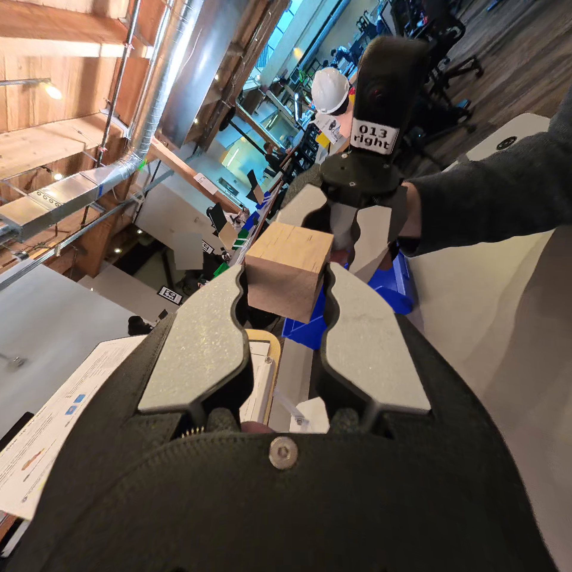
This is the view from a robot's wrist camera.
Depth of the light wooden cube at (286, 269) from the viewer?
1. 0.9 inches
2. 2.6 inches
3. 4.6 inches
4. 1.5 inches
3
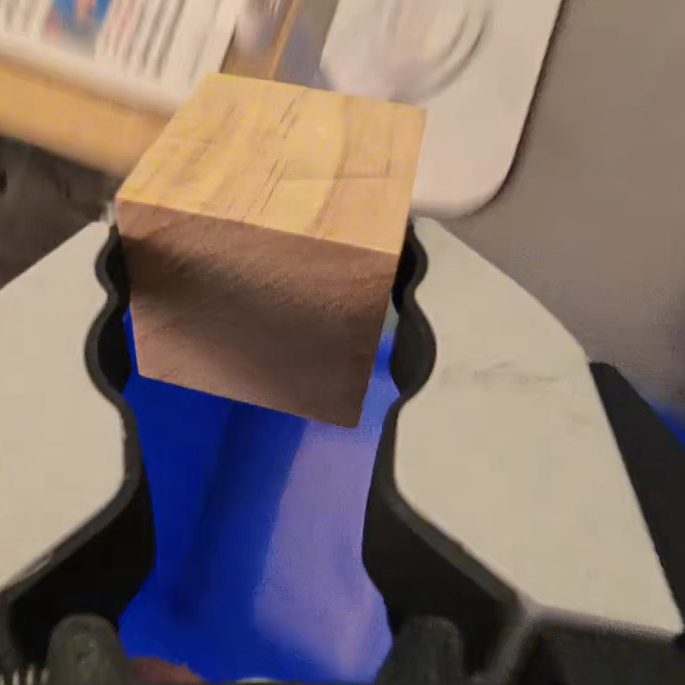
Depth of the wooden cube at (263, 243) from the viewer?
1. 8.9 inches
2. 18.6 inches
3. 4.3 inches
3
